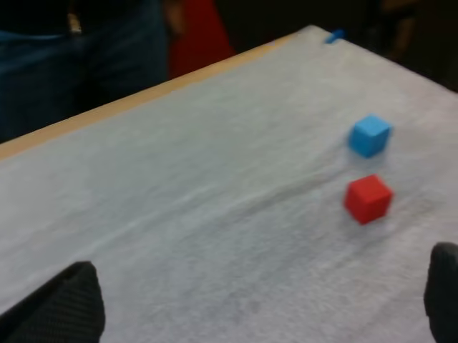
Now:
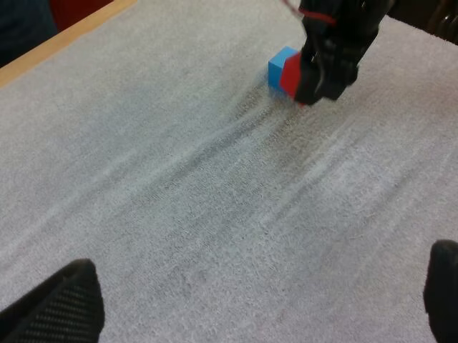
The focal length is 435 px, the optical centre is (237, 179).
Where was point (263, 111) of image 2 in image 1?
[338, 169]
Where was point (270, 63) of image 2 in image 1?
[353, 128]
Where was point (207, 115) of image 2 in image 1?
[284, 164]
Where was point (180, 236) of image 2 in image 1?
[240, 267]
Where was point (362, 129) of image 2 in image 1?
[436, 200]
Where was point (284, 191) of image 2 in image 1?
[347, 243]
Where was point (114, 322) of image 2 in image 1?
[167, 333]
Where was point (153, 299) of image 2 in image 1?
[205, 319]
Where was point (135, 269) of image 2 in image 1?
[194, 287]
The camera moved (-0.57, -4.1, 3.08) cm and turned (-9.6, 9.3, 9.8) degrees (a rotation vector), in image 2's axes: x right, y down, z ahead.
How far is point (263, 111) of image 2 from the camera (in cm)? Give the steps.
Match in image 1: (338, 169)
Lens distortion: small
Without the rotation = (338, 169) rotated by (9.6, -9.3, -9.8) degrees = (258, 85)
Parallax in y = 85 - 111 = -26 px
Pixels from centre = 85 - 179 = -94 px
Depth = (focal length * move down - pixels from centre * move ahead) / parallax = (435 * (-4.1) - (-94) * 3.08) / (-26) = (-1783.5 - (-289.52)) / (-26) = -1493.98 / (-26) = 57.5 cm
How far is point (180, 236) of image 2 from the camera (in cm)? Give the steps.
Match in image 1: (240, 267)
Lens distortion: small
Without the rotation = (240, 267) rotated by (9.6, -9.3, -9.8) degrees = (178, 198)
Parallax in y = 198 - 236 = -38 px
Pixels from centre = 198 - 179 = 19 px
Depth = (focal length * move down - pixels from centre * move ahead) / parallax = (435 * (-4.1) - 19 * 3.08) / (-38) = (-1783.5 - 58.52) / (-38) = -1842.02 / (-38) = 48.5 cm
